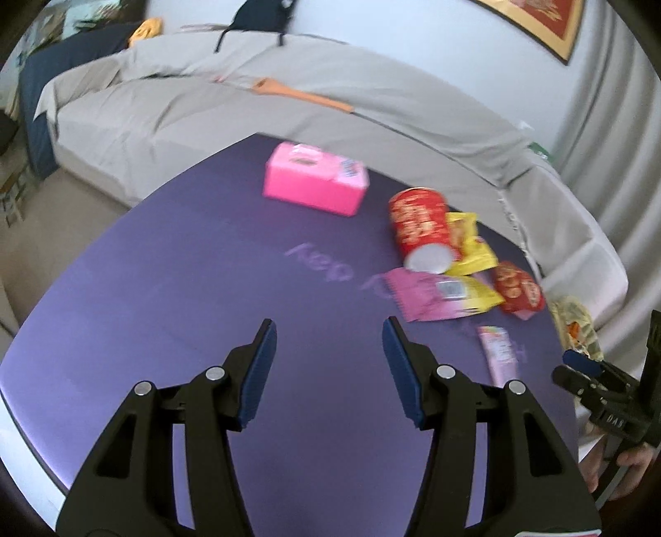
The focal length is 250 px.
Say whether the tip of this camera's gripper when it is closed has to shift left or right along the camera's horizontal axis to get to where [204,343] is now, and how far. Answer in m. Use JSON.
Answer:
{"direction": "left", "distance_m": 0.080}

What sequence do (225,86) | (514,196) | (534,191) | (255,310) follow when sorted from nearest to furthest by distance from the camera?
(255,310), (534,191), (514,196), (225,86)

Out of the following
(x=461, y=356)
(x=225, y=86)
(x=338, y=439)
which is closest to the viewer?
(x=338, y=439)

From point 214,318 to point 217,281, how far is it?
3.3cm

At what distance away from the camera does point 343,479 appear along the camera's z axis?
10.8cm

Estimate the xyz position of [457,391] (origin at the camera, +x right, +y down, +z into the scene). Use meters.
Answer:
(0.038, 0.038, 0.061)

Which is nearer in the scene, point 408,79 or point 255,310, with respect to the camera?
point 255,310

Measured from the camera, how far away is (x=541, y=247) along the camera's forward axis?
488 millimetres

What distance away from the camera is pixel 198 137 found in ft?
1.646

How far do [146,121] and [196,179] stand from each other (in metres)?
0.551

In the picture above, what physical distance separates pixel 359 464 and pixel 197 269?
0.593ft

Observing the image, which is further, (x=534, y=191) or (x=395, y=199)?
(x=534, y=191)

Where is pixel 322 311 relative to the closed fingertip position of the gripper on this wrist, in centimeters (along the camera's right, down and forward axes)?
(-0.4, 0.2, 6.1)

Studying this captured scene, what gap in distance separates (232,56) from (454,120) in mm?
1004

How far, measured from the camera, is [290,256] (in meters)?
0.223

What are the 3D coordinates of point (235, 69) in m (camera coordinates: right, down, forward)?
(-0.419, -0.884, 0.843)

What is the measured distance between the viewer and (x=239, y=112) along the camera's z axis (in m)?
0.611

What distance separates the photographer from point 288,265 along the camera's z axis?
0.704 feet

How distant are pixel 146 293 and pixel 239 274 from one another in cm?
7.8

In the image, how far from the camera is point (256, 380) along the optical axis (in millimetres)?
80

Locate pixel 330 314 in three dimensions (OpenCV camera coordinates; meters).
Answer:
(0.002, 0.039, 0.192)

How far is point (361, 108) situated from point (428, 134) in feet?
0.904

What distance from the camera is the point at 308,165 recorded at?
0.849 feet

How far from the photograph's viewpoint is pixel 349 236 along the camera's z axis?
26.8 cm

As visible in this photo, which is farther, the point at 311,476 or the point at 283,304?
the point at 283,304

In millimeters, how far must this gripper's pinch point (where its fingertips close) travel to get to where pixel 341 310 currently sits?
68

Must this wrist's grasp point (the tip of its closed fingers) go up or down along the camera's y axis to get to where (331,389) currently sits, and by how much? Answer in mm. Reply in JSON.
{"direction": "down", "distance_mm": 47}
